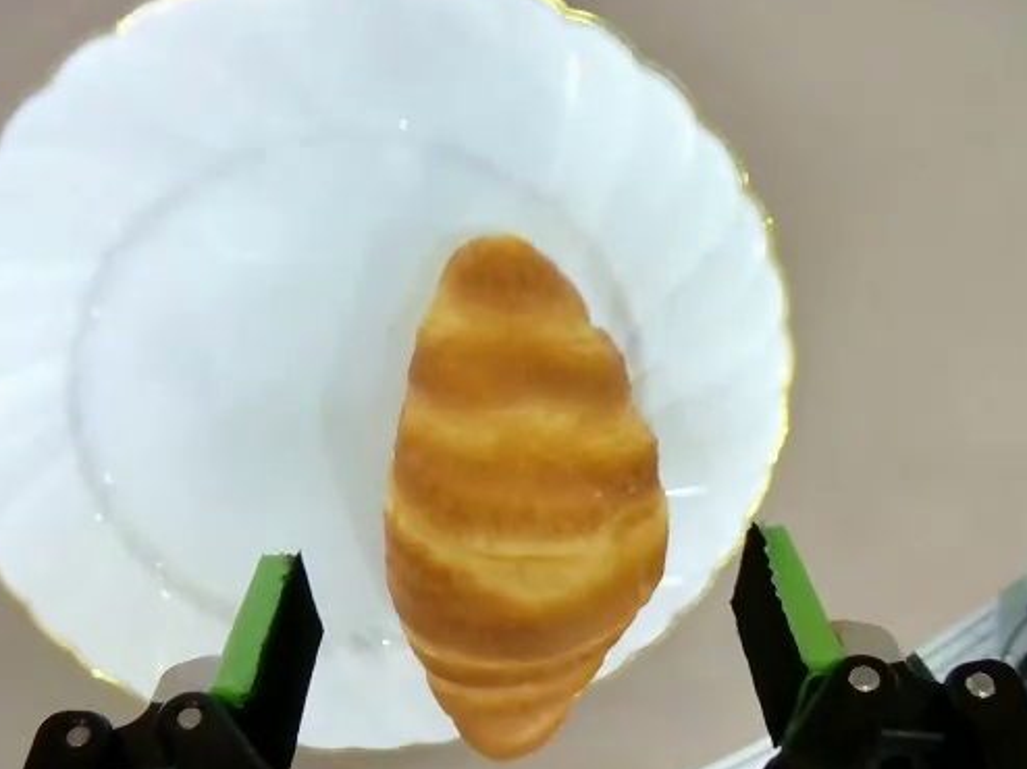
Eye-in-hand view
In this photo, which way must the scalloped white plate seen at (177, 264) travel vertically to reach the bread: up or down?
down

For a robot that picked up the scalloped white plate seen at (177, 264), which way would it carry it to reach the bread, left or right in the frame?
right

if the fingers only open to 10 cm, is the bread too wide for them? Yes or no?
no

